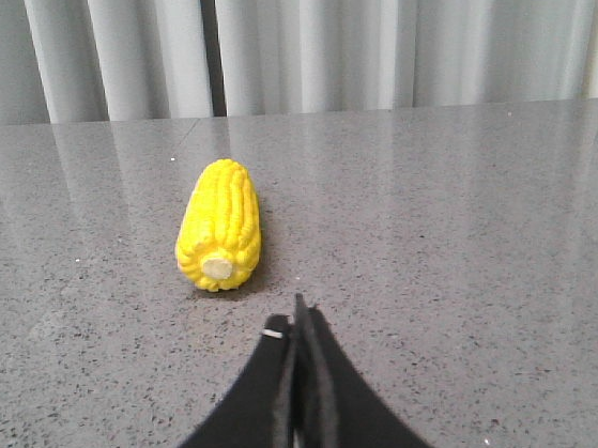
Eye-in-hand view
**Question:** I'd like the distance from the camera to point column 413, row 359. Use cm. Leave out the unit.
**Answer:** 26.0

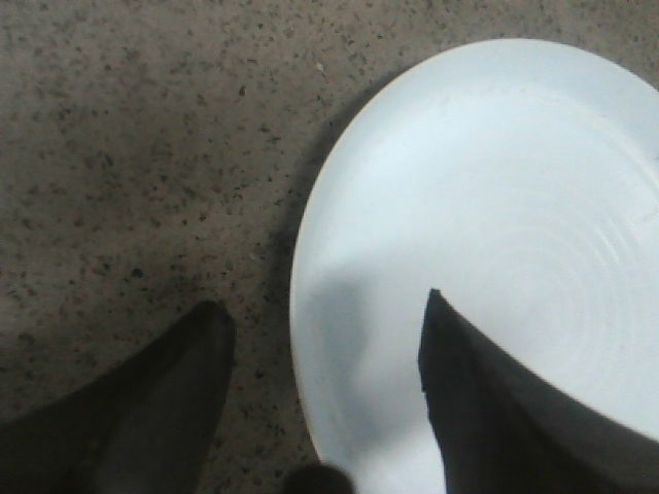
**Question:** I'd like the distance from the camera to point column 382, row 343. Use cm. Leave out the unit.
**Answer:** 15.7

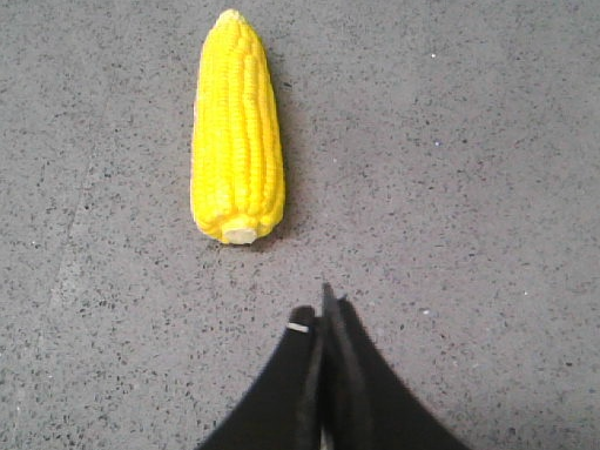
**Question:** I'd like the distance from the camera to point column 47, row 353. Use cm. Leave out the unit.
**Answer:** 30.4

